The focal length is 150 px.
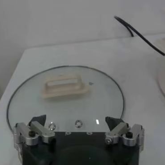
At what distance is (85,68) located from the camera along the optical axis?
1.480 ft

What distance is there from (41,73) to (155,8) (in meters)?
0.483

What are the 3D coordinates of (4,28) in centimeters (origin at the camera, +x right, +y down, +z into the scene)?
(-29.9, -20.6, 53.8)

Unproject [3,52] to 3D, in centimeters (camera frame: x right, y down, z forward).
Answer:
(-33.4, -12.7, 59.5)

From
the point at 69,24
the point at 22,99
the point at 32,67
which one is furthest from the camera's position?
the point at 69,24

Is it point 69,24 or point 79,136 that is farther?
point 69,24

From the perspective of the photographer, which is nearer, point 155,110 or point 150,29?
point 155,110

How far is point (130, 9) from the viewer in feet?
1.841

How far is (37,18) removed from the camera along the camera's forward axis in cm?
53.5

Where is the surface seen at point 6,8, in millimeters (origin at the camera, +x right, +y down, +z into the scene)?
(-271, -263, 497)

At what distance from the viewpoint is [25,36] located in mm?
569

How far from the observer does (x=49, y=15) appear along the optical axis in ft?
1.758

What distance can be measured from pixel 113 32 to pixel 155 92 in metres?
0.335

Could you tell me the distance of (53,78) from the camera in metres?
0.320

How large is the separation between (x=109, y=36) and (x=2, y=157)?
549 millimetres

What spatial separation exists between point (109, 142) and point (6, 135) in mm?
234

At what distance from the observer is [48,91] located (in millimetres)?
329

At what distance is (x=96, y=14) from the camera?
55.5 cm

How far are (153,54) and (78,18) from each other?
0.958ft

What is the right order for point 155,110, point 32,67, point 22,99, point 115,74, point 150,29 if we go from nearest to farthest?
point 155,110, point 22,99, point 115,74, point 32,67, point 150,29

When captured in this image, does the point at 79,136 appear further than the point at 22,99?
No

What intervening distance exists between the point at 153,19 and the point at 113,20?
0.519 ft

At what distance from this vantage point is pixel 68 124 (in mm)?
299
